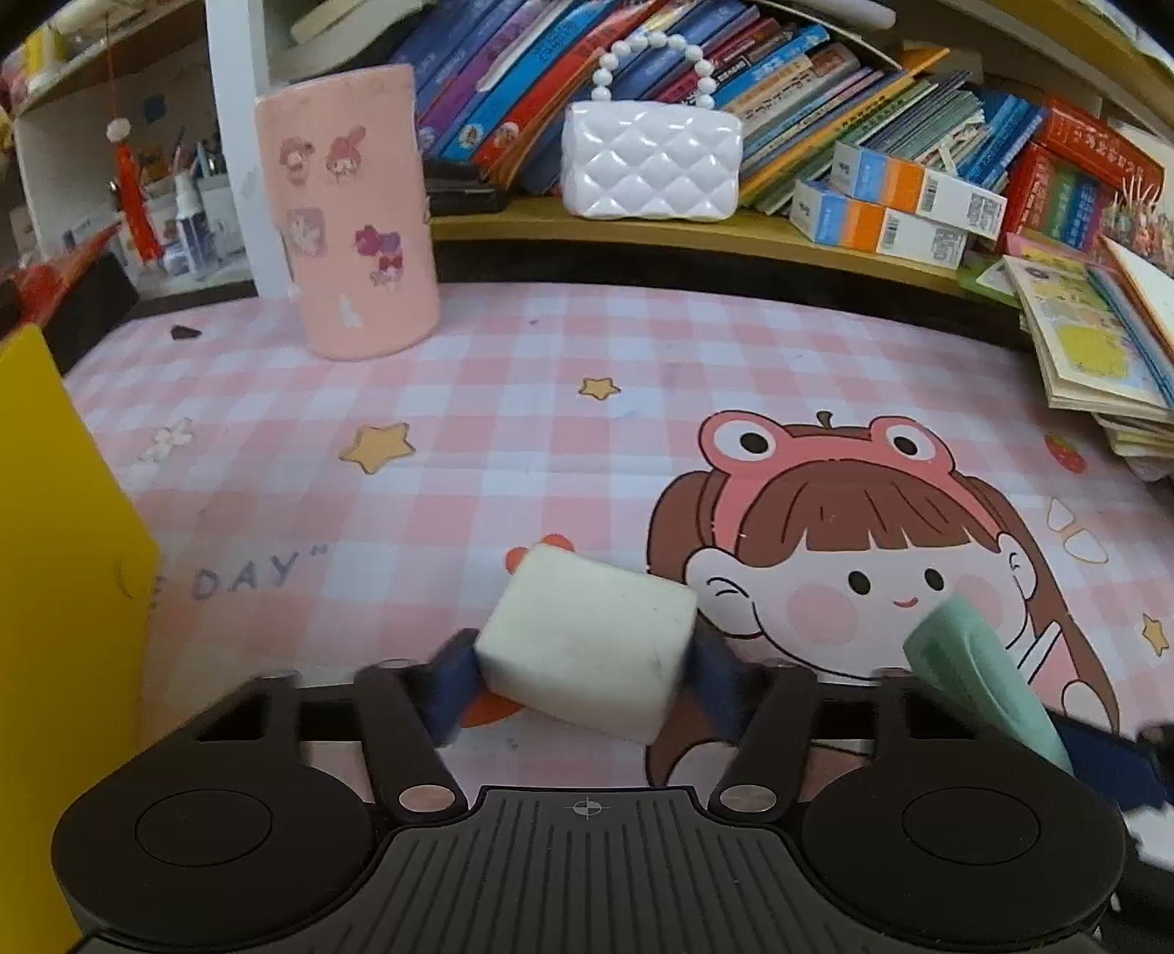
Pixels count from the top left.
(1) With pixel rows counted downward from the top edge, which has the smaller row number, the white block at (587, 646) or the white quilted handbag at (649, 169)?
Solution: the white quilted handbag
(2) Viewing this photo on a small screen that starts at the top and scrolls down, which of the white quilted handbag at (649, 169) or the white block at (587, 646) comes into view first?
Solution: the white quilted handbag
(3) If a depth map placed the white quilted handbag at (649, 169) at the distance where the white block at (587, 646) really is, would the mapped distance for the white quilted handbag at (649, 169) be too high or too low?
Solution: too low
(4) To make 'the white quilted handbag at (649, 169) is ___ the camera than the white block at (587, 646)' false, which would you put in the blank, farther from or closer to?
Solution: closer to
